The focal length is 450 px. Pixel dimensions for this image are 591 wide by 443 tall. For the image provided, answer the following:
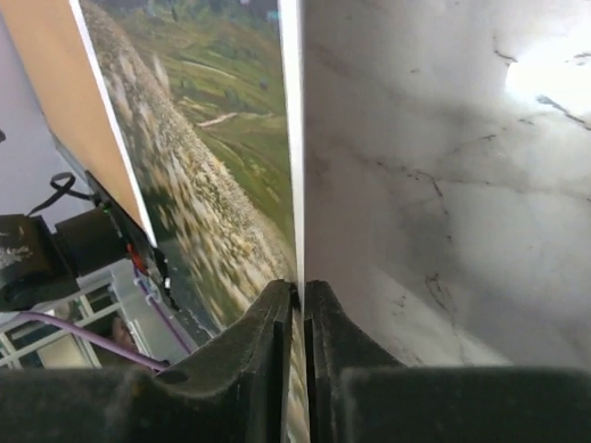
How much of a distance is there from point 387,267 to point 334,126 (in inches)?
2.00

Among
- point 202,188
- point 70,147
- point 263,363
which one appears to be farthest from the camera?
point 70,147

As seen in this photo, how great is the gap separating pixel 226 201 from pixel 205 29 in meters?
0.078

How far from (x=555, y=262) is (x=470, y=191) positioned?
0.085 feet

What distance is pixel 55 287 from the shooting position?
0.437 m

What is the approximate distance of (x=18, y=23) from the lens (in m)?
0.515

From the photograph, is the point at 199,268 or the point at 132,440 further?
the point at 199,268

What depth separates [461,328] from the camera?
135 millimetres

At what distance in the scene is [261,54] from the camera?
14.2 cm

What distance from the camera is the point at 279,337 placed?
0.106 metres

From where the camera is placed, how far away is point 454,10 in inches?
3.79

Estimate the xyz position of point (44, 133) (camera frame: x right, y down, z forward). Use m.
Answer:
(-0.375, -0.131, 0.687)

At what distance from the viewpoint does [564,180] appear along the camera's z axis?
0.299 ft

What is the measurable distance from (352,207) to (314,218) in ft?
0.085

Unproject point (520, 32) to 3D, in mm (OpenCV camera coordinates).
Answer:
(45, -38, 87)

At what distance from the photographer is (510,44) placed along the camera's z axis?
8.9 centimetres

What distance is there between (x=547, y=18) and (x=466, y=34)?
0.058 feet

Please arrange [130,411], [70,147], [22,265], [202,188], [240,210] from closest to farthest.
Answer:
[130,411] → [240,210] → [202,188] → [22,265] → [70,147]

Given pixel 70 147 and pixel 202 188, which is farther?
pixel 70 147

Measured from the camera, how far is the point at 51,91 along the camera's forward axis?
20.80 inches

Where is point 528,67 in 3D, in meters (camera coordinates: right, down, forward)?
(0.047, -0.031, 0.088)

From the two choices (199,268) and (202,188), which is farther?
(199,268)
